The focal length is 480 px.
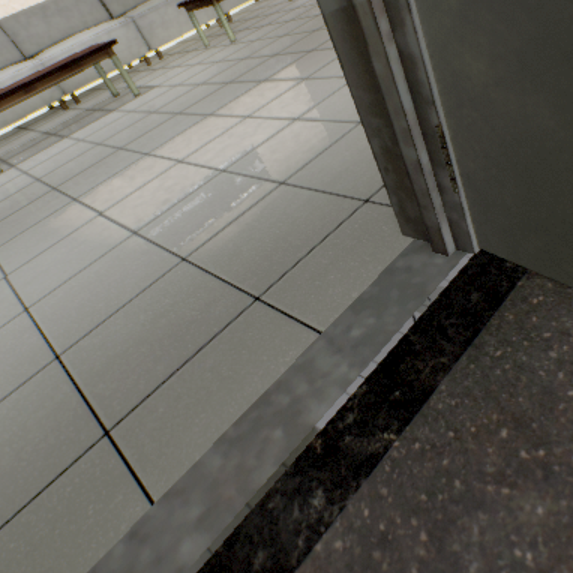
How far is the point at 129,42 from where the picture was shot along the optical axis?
6.17 m

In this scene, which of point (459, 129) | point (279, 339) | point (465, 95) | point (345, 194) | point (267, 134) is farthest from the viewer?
point (267, 134)

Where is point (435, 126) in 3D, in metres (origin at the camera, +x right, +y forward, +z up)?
(0.32, 0.96, 0.34)

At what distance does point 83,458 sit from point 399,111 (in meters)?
1.10

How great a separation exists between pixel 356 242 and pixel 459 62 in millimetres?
684

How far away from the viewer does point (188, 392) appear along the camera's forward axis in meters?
1.28

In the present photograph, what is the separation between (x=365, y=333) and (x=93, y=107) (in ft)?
17.4

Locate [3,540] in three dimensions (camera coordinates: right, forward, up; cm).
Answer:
(-60, 119, -54)

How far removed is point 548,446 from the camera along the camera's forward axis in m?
0.77

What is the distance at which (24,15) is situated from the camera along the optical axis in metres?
6.14

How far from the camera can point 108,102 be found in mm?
5326

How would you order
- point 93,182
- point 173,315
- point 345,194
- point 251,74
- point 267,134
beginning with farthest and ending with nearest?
point 251,74 > point 93,182 > point 267,134 > point 345,194 > point 173,315

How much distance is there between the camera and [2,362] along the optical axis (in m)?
1.83

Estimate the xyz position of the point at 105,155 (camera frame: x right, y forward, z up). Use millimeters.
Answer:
(-1249, 3550, 945)

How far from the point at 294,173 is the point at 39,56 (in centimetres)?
539

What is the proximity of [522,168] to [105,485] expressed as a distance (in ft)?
3.66

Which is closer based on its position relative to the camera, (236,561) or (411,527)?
(411,527)

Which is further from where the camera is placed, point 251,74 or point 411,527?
point 251,74

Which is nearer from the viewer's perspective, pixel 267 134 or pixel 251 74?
pixel 267 134

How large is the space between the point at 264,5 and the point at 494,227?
7232 millimetres

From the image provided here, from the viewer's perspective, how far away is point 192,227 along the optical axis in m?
2.02

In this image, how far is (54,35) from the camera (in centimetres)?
626

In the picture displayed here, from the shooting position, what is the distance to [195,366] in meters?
1.34
